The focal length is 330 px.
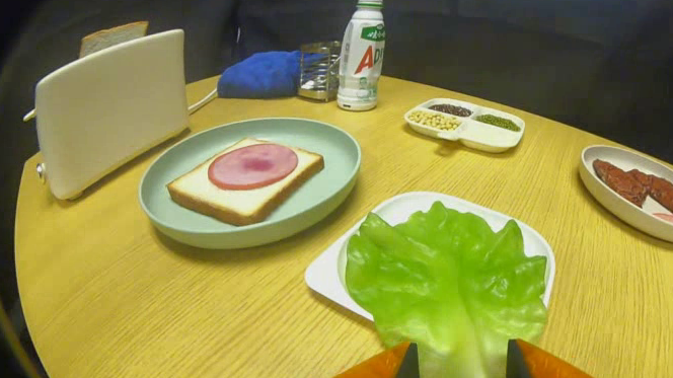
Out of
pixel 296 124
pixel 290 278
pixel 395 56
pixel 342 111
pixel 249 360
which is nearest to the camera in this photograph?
pixel 249 360

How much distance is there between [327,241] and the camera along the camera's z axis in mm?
255

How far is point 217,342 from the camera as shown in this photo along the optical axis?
176 mm

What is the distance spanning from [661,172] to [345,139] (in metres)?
0.44

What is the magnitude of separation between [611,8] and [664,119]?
277 millimetres

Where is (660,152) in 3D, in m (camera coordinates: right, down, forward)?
(0.613, -0.107, 0.417)

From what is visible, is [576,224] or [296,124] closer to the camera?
[576,224]

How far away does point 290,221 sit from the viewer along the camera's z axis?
0.23 m

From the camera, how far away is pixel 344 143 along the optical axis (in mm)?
344

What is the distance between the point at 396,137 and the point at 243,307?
32.9 cm

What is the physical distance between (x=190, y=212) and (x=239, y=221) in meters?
0.06

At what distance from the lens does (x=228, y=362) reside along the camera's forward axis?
6.39 inches

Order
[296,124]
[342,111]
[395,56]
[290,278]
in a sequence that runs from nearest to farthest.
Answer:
[290,278] → [296,124] → [342,111] → [395,56]

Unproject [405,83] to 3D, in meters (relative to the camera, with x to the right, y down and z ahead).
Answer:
(0.140, -0.275, 0.711)

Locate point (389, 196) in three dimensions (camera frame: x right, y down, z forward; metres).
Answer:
(0.051, 0.008, 0.314)

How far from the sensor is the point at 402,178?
1.128 ft

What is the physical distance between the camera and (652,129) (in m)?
0.41

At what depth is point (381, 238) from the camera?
0.639 feet

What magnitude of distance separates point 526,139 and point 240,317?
1.531ft

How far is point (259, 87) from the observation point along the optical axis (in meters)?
0.57

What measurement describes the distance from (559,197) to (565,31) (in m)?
0.43

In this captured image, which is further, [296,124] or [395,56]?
[395,56]
